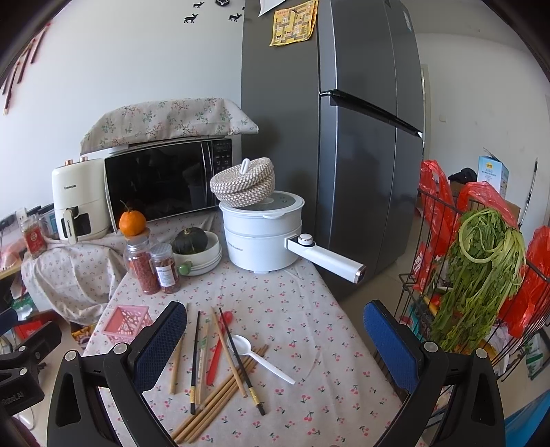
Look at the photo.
the spot at pixel (209, 193) camera depth ... 70.4 centimeters
the spot at pixel (144, 336) camera depth ... 7.2 centimeters
the spot at pixel (190, 168) camera depth ... 63.3 centimeters
the spot at pixel (188, 127) camera depth ... 55.4 centimeters
the spot at pixel (342, 235) camera depth ... 69.8 centimeters
